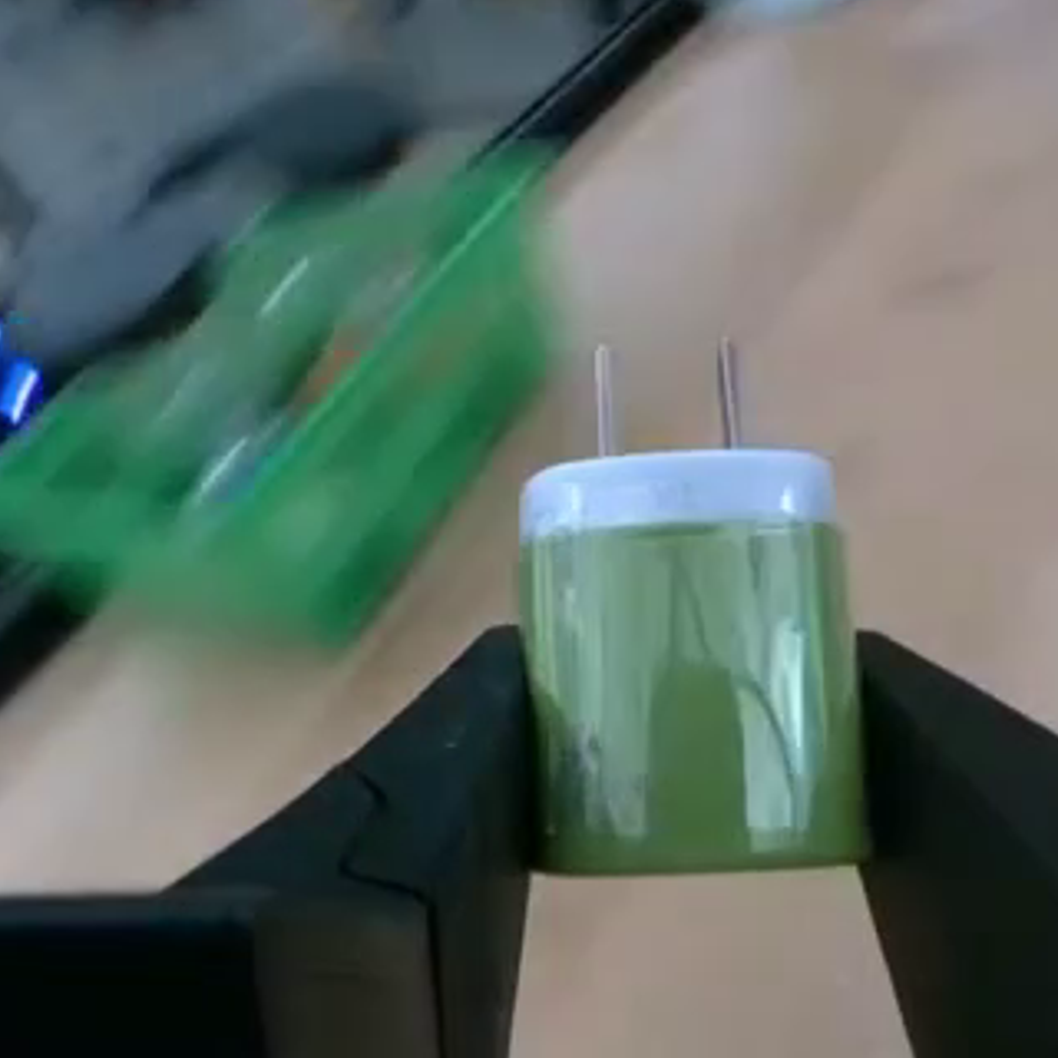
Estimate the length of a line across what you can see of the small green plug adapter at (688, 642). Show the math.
Real span: about 3.4 cm
Edge pixels: (676, 449), (704, 872)
Span in the image = sqrt((704 - 676)^2 + (872 - 449)^2) = 424 px
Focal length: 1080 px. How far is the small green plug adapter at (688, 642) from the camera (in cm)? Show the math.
Depth = focal length * real span / span in the image = 1080 * 3.4 / 424 = 8.7 cm
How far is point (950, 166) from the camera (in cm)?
32.9
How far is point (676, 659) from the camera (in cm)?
8.5
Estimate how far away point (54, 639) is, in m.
0.312
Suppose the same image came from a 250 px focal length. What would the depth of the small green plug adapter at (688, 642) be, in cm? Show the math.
Depth = focal length * real span / span in the image = 250 * 3.4 / 424 = 2.0 cm
